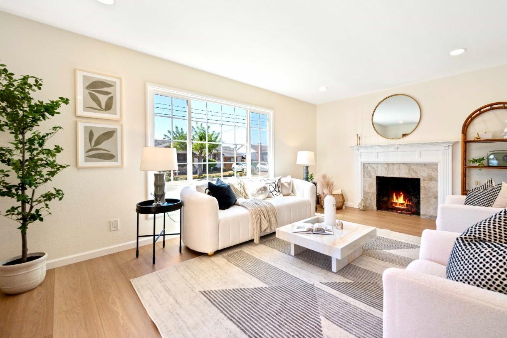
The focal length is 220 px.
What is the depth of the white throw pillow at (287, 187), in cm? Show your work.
Edge pixels: (286, 176), (288, 195)
Physical span ≈ 33.4 cm
Apparent span = √((288 - 286)² + (195 - 176)²) = 19 px
Depth = focal length × physical span / apparent span = 220 × 33.4 / 19 = 386.7 cm
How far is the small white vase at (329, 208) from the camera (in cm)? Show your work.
Edge pixels: (329, 194), (330, 225)
Physical span ≈ 34.7 cm
Apparent span = √((330 - 329)² + (225 - 194)²) = 31 px
Depth = focal length × physical span / apparent span = 220 × 34.7 / 31 = 246.3 cm
